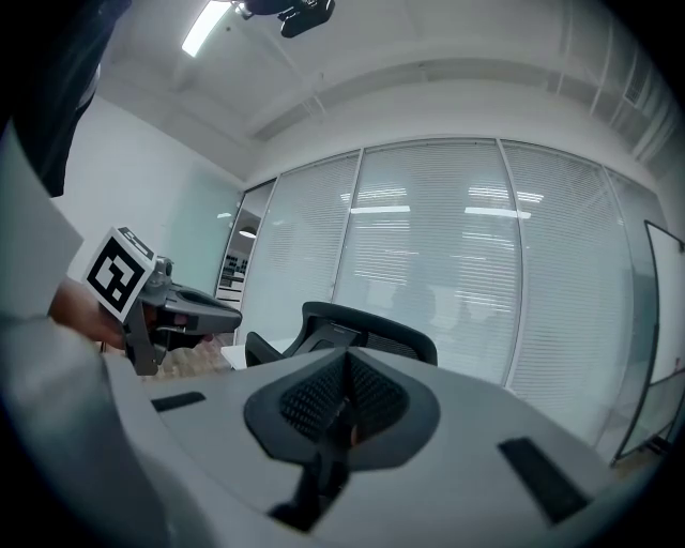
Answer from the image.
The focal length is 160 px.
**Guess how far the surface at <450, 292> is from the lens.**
0.665 meters

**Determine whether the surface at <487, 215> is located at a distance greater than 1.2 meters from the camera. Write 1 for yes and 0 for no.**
0

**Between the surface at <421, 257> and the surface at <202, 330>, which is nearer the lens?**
the surface at <202, 330>

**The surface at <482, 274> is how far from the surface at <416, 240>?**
0.361 meters

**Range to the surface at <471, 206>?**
0.688 meters

